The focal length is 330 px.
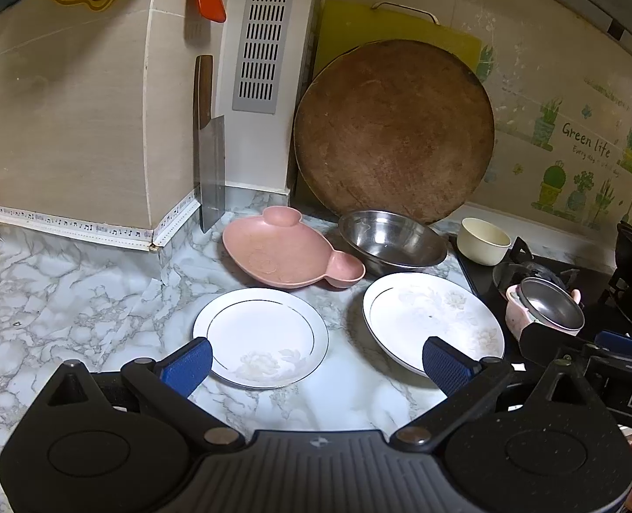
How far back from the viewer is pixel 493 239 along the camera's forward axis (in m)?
0.617

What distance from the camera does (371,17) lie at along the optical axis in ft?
1.649

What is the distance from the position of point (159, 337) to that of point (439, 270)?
1.541 ft

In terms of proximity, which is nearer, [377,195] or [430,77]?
[430,77]

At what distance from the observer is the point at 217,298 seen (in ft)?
1.310

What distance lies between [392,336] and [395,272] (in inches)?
4.58

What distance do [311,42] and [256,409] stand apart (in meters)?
0.587

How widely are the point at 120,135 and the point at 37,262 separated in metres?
0.289

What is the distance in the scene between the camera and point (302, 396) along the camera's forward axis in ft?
1.032

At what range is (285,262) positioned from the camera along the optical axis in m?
0.508

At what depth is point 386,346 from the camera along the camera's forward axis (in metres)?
0.341

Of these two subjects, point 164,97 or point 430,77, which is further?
point 430,77

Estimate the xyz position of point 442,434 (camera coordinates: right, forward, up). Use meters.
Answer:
(0.027, 0.059, -0.038)

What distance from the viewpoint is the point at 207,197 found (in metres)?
0.532

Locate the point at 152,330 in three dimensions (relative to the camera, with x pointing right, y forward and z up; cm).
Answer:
(-19.7, 35.1, -8.9)

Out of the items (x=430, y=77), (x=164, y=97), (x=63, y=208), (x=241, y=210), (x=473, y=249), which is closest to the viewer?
(x=164, y=97)

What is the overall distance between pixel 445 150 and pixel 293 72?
0.306 metres

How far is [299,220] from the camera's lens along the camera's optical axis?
1.901 ft

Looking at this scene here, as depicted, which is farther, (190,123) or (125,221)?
(190,123)

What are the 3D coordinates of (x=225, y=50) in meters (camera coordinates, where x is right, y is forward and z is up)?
(-0.159, 0.473, 0.360)

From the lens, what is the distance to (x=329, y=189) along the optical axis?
59.7cm

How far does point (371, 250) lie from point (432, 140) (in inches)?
9.12

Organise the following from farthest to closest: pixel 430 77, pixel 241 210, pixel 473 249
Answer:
pixel 241 210 → pixel 473 249 → pixel 430 77
